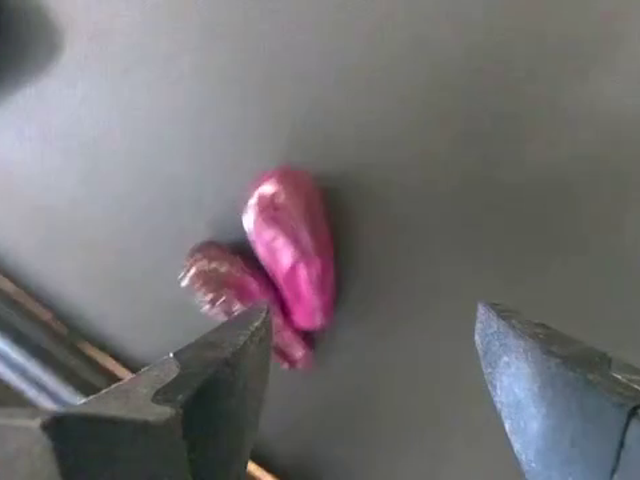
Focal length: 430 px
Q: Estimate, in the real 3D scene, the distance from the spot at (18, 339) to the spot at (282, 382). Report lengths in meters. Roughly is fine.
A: 0.12 metres.
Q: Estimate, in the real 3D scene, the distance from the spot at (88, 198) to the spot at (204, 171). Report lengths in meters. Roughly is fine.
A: 0.05 metres.
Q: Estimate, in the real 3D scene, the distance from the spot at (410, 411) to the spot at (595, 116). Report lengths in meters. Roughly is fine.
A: 0.12 metres.
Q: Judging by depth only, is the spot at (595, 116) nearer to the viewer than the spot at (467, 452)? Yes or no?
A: Yes.
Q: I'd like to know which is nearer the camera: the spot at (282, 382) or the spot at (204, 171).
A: The spot at (204, 171).
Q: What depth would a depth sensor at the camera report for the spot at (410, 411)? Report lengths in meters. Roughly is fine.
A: 0.17 metres.
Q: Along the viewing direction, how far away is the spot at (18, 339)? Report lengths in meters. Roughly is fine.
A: 0.19 metres.
